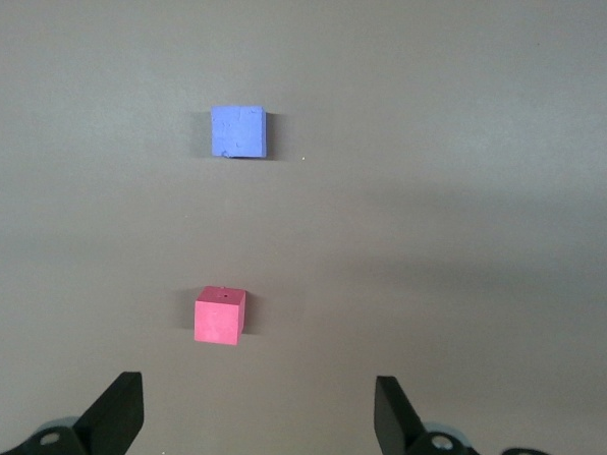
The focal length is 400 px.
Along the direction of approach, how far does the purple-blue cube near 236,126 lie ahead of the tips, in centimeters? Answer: 32.6
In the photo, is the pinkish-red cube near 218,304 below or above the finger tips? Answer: Above
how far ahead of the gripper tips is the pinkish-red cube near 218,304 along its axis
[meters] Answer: 0.361
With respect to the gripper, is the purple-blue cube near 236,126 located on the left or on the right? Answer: left
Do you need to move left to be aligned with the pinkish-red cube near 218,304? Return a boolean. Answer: True
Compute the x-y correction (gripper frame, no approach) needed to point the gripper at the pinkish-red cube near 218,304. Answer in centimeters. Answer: left by 7.8; down by 4.5
